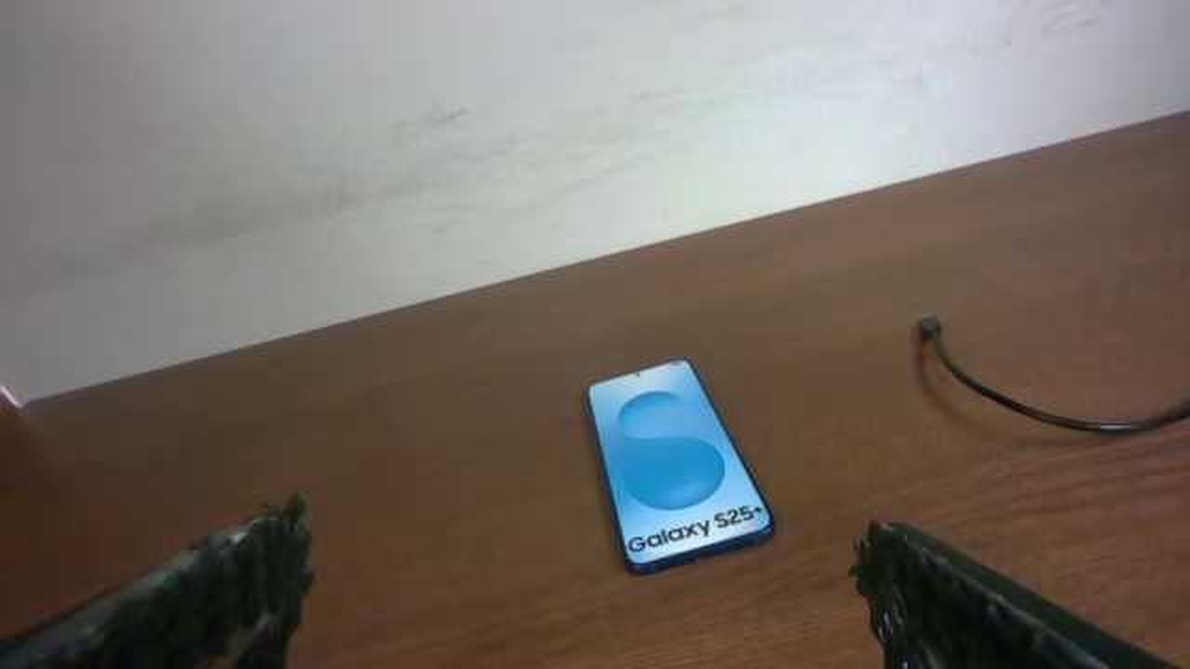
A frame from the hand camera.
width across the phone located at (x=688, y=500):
73 millimetres
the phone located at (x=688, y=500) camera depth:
320 millimetres
